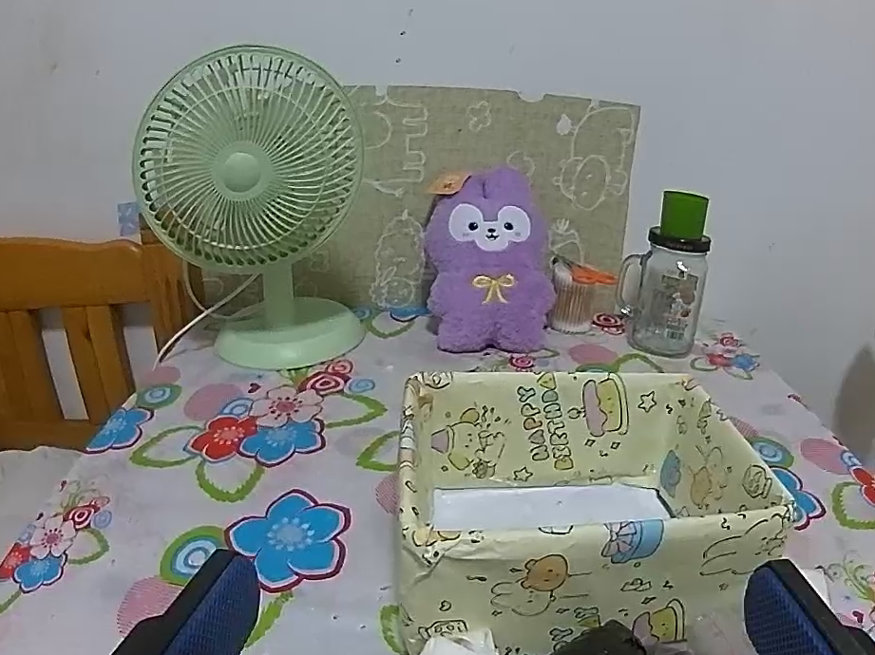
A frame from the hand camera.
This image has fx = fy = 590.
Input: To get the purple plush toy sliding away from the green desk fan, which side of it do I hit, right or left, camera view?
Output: left
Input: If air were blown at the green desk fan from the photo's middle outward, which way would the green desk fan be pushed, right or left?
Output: left
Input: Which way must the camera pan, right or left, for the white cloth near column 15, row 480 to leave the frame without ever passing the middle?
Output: right
